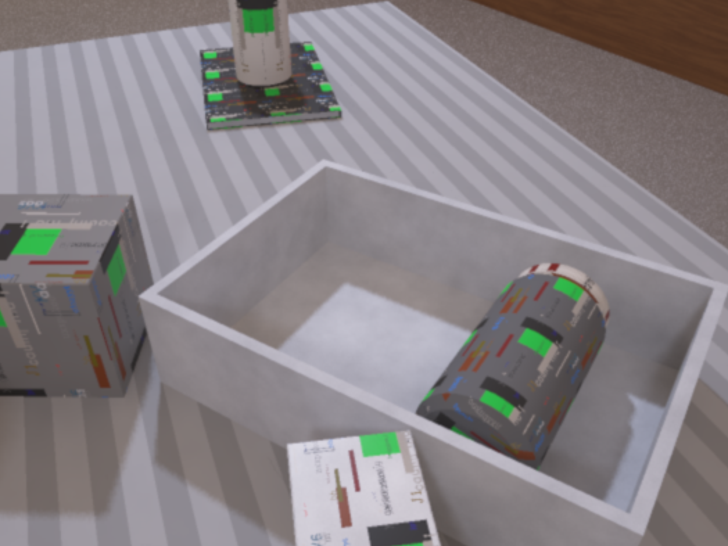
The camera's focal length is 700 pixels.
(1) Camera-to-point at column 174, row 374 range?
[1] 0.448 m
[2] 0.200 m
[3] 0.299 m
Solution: 1
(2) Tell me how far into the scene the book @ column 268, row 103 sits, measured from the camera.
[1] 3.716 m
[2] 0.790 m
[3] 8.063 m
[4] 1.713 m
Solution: 2
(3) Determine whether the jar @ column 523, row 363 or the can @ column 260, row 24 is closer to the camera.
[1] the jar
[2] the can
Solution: 1
